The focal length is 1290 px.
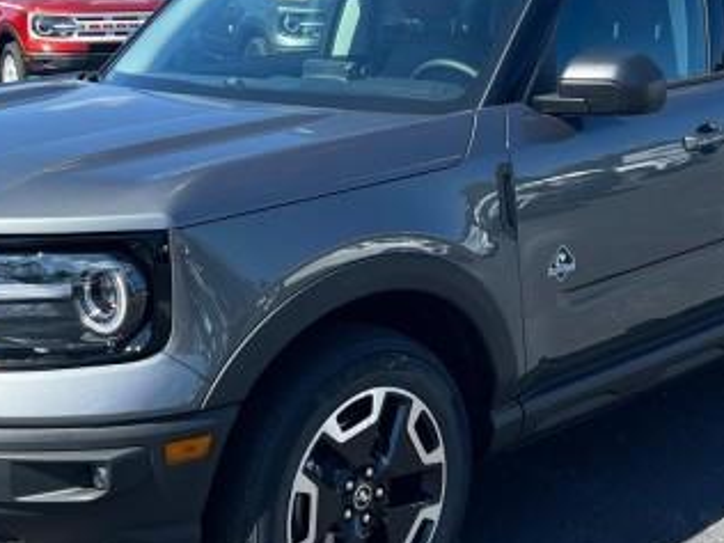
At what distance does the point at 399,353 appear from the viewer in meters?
3.25

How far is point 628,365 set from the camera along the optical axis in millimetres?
3933

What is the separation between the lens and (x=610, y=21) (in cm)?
393

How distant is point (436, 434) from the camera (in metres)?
3.41

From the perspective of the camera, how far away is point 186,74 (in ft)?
13.6

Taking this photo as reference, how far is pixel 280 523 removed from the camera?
3.05m

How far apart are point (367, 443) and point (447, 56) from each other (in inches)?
45.8

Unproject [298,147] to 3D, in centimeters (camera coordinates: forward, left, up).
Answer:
(312, 15, 30)

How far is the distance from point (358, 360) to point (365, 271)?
22 centimetres

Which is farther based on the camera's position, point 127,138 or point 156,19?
point 156,19

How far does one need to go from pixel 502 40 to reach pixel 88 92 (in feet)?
4.36

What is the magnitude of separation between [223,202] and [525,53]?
116 centimetres

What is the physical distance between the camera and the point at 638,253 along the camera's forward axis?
153 inches

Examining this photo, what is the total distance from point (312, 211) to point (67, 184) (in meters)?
0.57

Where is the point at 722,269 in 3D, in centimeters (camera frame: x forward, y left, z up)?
(426, -119, 1)

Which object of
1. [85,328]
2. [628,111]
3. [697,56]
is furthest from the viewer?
[697,56]

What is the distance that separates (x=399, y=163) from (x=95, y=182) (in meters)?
0.79

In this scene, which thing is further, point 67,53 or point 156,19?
point 67,53

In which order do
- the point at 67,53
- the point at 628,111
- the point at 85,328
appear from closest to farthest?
the point at 85,328 < the point at 628,111 < the point at 67,53

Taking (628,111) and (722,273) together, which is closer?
(628,111)

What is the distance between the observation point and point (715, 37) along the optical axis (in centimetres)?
430

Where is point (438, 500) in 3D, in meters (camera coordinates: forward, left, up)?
(3.45, -0.20, -0.61)

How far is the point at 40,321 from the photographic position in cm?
277
